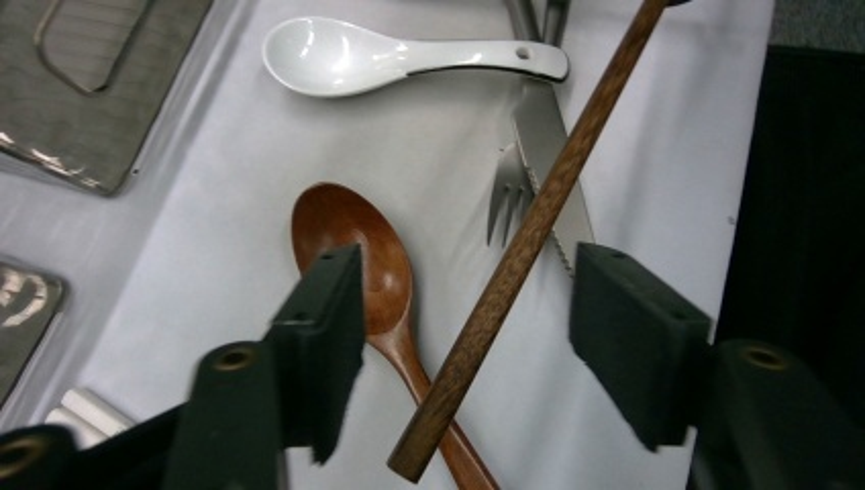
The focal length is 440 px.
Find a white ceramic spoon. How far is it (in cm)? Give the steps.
Pixel: (347, 56)
Edge pixels: (264, 57), (566, 57)
Size in the image = 566 - 264 = 302 px
True size: about 13.2 cm
Depth = focal length * true size / size in the image = 440 * 13.2 / 302 = 19.2 cm
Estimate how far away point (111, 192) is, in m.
0.203
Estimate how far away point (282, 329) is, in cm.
7.0
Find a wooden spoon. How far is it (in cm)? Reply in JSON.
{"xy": [341, 215], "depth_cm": 17.7}
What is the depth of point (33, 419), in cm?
18.3
